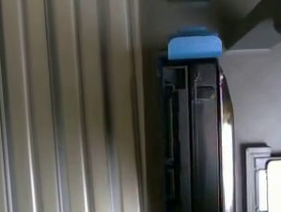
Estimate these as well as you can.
> Which object has the greater depth, the disk located at column 195, row 148 or the point at column 22, row 175?
the point at column 22, row 175
> If I'm looking through this camera, how far away is the point at column 30, row 178, in centimetres? Round it.
28 centimeters
> What is the direct line distance between the disk located at column 195, row 148 and the point at column 30, row 178, in centimetres? Round it.
20 centimeters
